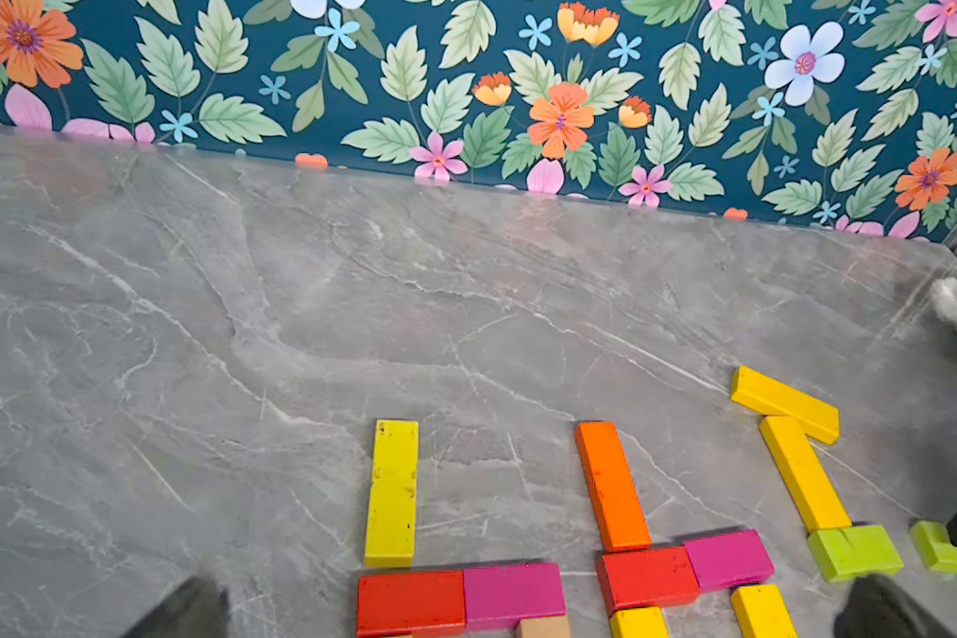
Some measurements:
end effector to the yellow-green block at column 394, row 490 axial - 23 centimeters
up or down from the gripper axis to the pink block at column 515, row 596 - down
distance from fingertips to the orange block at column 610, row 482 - 37 centimeters
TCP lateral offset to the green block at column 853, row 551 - right by 22 centimeters
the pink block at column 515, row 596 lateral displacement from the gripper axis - left by 2 centimeters
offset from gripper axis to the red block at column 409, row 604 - left by 8 centimeters; down by 24 centimeters
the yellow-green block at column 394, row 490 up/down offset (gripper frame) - down by 22 centimeters
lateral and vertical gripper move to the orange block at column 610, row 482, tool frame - right by 4 centimeters; down by 25 centimeters
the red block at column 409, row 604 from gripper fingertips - 31 centimeters
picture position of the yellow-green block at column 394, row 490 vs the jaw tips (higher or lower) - higher
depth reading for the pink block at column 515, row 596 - 38 centimeters
